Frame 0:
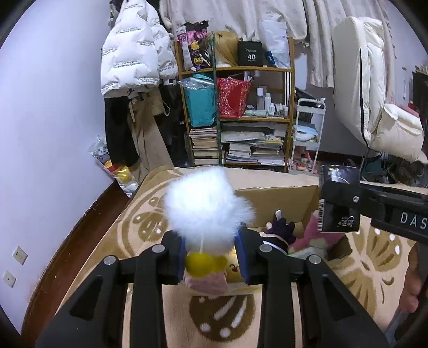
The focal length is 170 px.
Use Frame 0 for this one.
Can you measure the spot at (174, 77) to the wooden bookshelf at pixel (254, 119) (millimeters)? ~539 mm
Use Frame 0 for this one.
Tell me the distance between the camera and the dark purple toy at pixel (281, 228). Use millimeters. Estimated at 272 mm.
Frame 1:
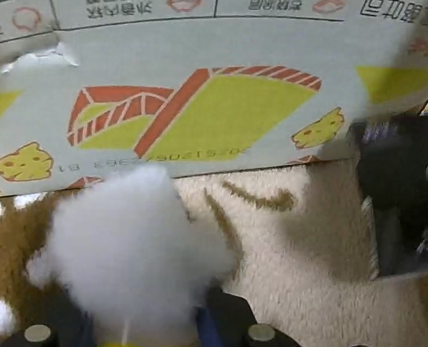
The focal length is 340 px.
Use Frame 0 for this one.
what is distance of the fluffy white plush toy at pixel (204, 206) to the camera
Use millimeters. About 83 mm from the camera.
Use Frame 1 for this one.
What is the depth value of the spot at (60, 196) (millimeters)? About 145 mm from the camera.
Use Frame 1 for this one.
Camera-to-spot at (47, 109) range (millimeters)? The depth is 99 mm.
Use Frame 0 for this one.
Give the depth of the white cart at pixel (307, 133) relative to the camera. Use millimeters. Its depth is about 906 mm.
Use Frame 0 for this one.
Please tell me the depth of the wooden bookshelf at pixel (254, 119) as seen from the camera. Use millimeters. Around 947 mm.
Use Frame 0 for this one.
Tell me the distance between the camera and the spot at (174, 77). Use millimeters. Its depth is about 808 mm.
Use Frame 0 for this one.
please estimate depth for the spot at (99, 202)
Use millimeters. Looks like 982 mm.
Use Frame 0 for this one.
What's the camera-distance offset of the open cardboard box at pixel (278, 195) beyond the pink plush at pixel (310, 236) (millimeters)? Close to 65 mm.
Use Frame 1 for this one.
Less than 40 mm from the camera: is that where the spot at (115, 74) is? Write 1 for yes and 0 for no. 0
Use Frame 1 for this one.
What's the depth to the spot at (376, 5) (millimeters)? I'd estimate 90 mm.
